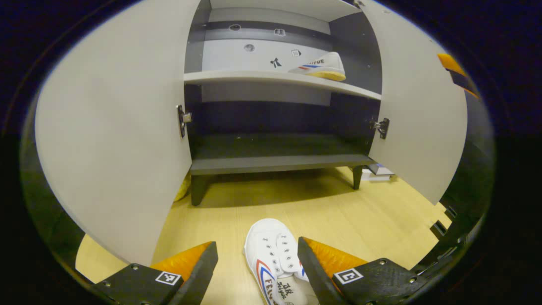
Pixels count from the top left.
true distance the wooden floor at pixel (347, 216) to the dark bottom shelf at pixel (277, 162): 24.9cm
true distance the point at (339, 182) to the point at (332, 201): 12.3cm
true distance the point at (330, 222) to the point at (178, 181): 35.2cm
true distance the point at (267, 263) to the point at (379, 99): 52.0cm
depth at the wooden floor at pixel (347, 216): 35.0cm
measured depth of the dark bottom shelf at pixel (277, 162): 35.4cm
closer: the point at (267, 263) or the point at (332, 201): the point at (267, 263)
